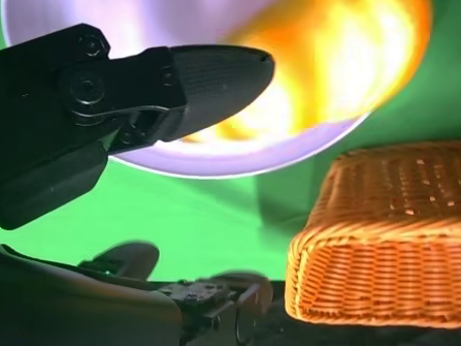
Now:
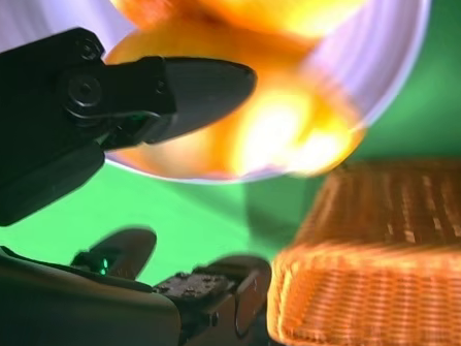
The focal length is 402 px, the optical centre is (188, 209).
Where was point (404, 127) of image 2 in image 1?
[397, 115]
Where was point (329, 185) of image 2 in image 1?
[333, 172]
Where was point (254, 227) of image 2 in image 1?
[266, 217]
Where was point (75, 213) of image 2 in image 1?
[97, 216]
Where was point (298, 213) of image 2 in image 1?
[306, 201]
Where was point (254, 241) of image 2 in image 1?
[266, 230]
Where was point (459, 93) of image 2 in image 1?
[443, 83]
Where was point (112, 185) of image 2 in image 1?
[133, 187]
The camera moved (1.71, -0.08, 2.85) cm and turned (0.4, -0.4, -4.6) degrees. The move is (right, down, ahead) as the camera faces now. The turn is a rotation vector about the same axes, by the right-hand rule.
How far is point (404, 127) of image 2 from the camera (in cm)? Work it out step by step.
Same point in image 1: (397, 115)
Lens distortion: small
Corrected for the turn = (397, 115) rotated by (-0.4, 0.4, 4.6) degrees = (407, 135)
Shift in y = 135 - 127 = 8 px, too small to triangulate
Depth ≈ 22.7 cm
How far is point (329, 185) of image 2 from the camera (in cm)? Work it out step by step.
Same point in image 1: (333, 172)
Lens distortion: small
Corrected for the turn = (333, 172) rotated by (-0.4, 0.4, 4.6) degrees = (338, 187)
Shift in x = 338 - 329 = 9 px, too small to triangulate
Depth ≈ 26.3 cm
